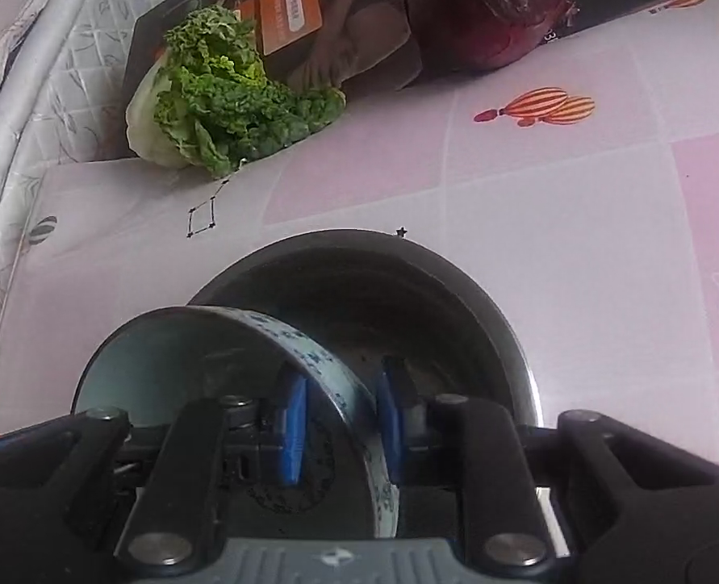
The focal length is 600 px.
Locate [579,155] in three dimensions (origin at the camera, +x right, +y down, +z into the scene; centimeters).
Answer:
(9.7, -5.8, 24.9)

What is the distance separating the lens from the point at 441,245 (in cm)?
26.4

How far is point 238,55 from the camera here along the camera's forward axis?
0.393m

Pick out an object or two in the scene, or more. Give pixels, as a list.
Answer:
- patterned bowl (321, 369)

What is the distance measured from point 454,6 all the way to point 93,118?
1.837ft

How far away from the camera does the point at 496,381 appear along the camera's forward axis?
185 mm

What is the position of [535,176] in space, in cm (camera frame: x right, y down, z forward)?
(7.8, -5.0, 25.7)

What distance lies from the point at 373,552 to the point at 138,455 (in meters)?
0.048

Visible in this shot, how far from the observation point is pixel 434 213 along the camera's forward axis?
0.272 metres

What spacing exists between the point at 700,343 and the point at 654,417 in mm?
32

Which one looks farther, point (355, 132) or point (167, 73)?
point (167, 73)

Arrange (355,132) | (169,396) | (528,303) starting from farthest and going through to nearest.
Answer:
1. (355,132)
2. (528,303)
3. (169,396)

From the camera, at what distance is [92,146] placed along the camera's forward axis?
0.691 meters

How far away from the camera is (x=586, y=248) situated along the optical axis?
9.18 inches

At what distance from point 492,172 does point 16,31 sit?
61.6cm

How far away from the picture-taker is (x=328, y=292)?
237 millimetres

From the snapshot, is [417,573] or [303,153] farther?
[303,153]

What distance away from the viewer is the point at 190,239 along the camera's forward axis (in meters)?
0.345
